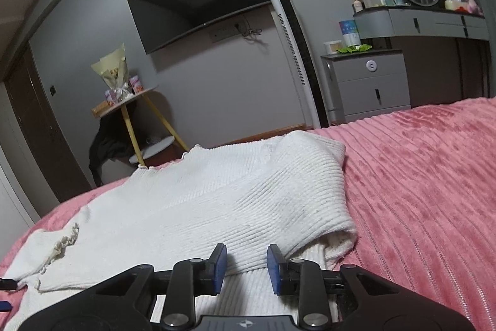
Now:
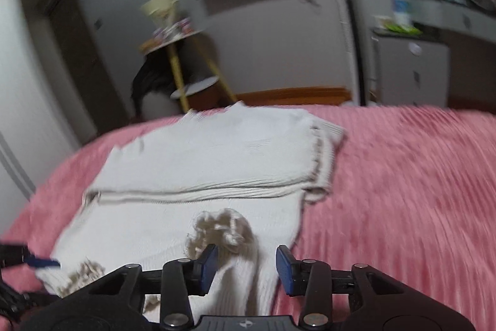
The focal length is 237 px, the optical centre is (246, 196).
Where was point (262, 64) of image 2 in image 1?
[217, 116]
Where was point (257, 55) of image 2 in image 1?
[211, 107]
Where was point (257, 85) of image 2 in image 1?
[215, 139]
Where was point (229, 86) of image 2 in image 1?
[186, 145]
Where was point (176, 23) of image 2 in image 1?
[126, 81]
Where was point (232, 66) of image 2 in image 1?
[187, 123]
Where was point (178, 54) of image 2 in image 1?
[131, 117]
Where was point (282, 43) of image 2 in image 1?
[235, 90]
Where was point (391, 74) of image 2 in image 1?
[351, 98]
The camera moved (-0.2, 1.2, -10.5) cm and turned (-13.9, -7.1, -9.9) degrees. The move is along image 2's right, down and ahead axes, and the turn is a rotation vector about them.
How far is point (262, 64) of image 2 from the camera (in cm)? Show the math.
Match in image 1: (217, 116)
Lens distortion: too large to triangulate
Estimated depth ≈ 163.9 cm
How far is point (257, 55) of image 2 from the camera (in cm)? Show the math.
Match in image 1: (211, 107)
Lens distortion: too large to triangulate
Estimated depth ≈ 159.5 cm
